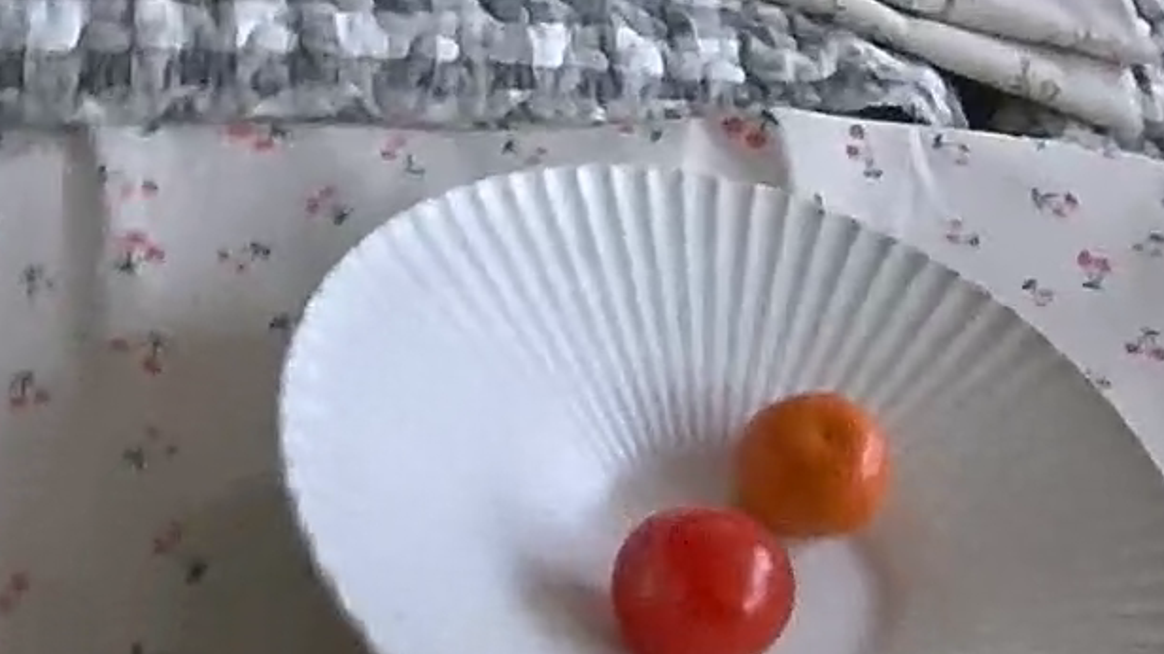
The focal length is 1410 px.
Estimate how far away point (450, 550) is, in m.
0.280
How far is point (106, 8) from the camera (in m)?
0.401
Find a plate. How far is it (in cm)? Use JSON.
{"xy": [492, 339], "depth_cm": 32.8}
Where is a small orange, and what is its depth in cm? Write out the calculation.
Location: (813, 465)
Edge pixels: (811, 392), (811, 541)
Apparent size = 541 − 392 = 149 px
Actual size ≈ 3.4 cm
Distance from the camera = focal length × actual size ÷ apparent size = 1410 × 3.4 ÷ 149 = 32.2 cm
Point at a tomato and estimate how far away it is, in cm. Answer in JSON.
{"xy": [703, 588], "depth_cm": 27.1}
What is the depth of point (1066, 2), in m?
0.490
